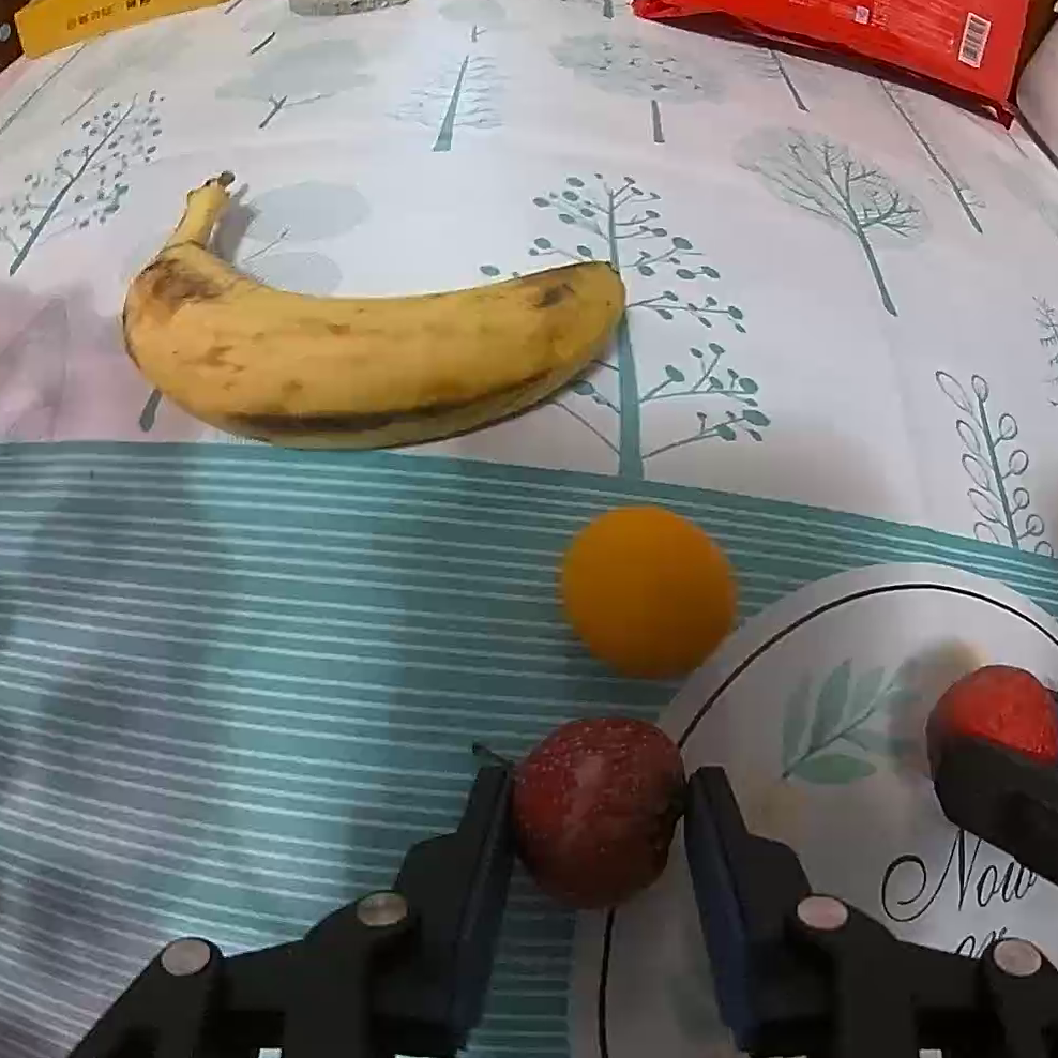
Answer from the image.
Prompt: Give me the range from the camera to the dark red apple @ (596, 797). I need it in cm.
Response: 10.1 centimeters

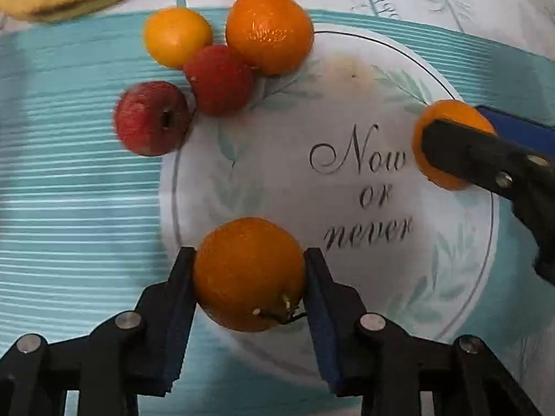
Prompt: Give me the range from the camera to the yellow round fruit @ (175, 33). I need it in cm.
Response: 14.9 centimeters

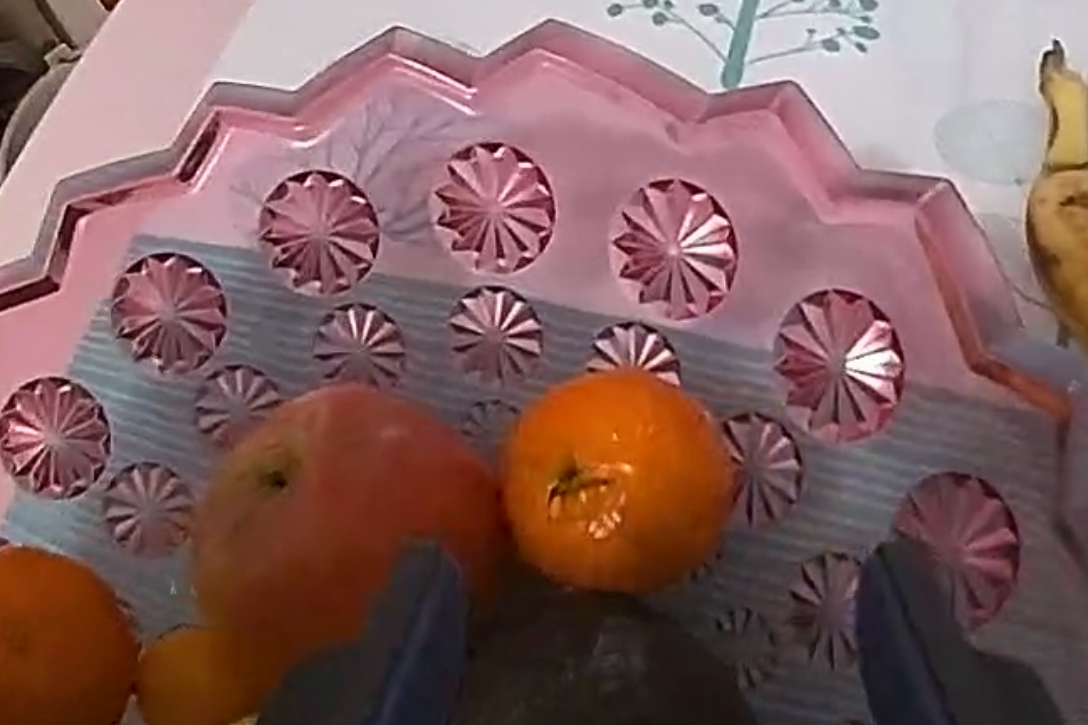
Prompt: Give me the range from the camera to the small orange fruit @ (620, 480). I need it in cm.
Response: 18.4 centimeters

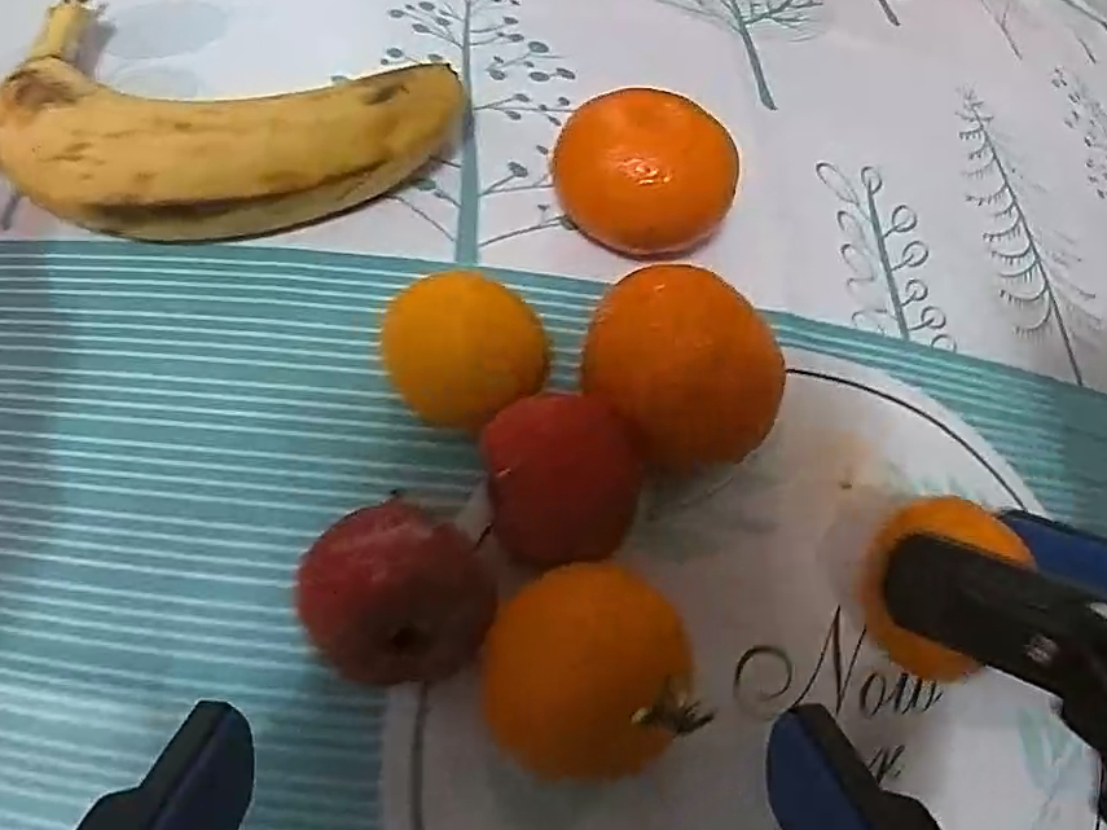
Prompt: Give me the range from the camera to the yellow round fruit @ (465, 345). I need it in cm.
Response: 15.4 centimeters

